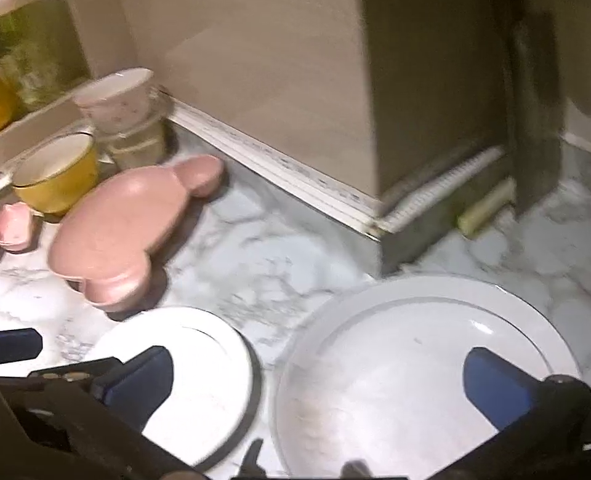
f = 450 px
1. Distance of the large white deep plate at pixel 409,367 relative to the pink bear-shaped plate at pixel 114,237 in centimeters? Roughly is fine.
37 cm
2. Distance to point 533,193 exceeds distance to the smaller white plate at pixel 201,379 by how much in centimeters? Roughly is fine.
8 cm
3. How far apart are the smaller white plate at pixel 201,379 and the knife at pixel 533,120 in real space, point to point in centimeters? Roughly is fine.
38 cm
